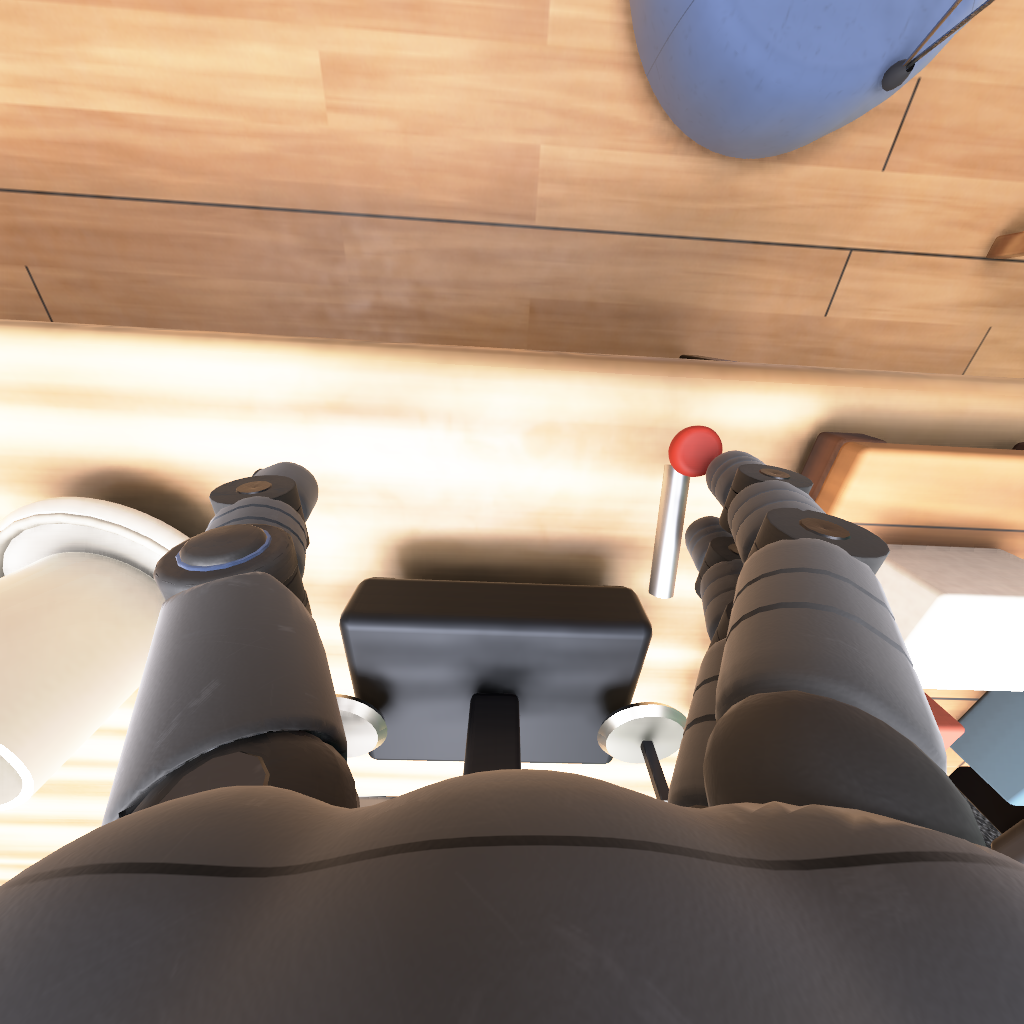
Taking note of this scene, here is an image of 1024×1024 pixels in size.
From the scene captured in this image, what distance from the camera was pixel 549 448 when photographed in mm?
211

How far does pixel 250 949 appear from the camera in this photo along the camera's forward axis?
0.92 inches

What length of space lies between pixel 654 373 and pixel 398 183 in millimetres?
851

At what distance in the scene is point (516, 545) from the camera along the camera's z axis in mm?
241

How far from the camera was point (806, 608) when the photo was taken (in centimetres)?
5.8

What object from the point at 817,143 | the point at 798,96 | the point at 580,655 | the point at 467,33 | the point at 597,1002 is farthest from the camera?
the point at 817,143

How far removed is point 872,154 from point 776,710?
1.206 meters

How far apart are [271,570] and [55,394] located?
0.232 metres

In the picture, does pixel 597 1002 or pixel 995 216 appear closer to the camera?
pixel 597 1002

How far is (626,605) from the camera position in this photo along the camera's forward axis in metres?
0.205

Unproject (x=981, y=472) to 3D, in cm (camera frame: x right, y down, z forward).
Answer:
(22.9, -1.9, 17.6)

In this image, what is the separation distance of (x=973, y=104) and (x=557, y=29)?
0.800 metres

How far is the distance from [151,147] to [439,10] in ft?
1.970

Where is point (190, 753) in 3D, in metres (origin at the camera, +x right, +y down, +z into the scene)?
(-0.041, 0.031, 0.046)

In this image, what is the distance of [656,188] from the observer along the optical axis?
0.737 metres

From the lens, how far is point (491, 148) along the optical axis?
2.318ft

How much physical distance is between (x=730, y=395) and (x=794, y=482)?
105 millimetres

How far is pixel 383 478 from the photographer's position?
0.716 ft

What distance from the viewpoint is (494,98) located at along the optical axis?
2.215 ft

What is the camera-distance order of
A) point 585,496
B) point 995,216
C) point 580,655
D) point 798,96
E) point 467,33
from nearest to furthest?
point 580,655 → point 585,496 → point 798,96 → point 467,33 → point 995,216

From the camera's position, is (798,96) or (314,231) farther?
(314,231)

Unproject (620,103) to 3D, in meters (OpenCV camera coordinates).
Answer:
(0.204, -0.768, 0.680)

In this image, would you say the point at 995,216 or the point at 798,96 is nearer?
the point at 798,96
